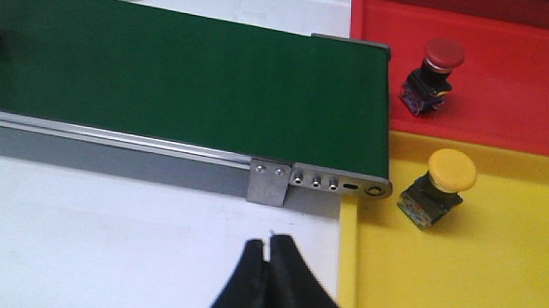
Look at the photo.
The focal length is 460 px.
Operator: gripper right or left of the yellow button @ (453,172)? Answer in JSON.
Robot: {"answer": "left"}
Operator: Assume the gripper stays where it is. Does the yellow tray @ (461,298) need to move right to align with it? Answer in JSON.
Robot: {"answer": false}
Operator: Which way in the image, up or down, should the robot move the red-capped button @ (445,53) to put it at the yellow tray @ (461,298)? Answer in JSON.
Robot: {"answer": "down"}
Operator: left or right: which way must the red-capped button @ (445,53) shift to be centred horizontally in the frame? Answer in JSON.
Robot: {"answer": "left"}
